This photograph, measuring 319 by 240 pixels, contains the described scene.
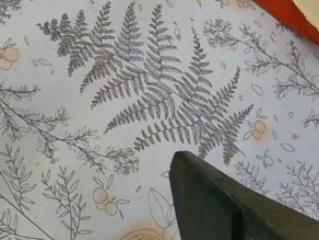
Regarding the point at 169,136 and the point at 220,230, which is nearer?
the point at 220,230

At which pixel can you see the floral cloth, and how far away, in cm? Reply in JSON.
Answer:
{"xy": [126, 88], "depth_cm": 31.6}

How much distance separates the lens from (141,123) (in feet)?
1.033

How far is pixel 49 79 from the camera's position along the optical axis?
297mm

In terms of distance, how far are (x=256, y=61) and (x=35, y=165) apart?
0.581 ft

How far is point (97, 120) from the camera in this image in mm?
304

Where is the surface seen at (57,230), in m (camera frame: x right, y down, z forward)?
(-0.061, 0.066, 0.280)

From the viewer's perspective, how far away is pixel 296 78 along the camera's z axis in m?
0.369

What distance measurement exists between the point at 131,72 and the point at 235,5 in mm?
101

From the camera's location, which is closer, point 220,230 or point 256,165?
point 220,230

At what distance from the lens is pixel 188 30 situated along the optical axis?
34.4 centimetres

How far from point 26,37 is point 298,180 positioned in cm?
21.0

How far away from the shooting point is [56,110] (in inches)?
11.61

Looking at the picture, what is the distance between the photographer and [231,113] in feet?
1.122

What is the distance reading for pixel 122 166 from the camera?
0.996 feet

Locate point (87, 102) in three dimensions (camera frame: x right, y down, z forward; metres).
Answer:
(-0.047, -0.011, 0.304)

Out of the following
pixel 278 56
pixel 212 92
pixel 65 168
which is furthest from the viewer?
pixel 278 56

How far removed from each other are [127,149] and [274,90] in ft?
0.399
